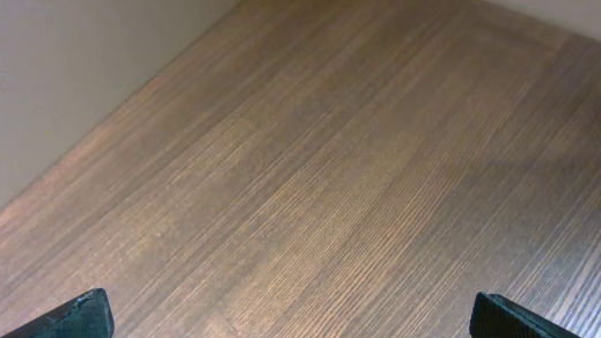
pixel 235,82 depth from viewpoint: 18.9 inches.
estimated depth of the pale wall at 50,58: 15.5 inches.
direct distance the pale wall at 50,58–pixel 67,235: 7.5 inches.
distance camera to pixel 595,130: 14.7 inches.
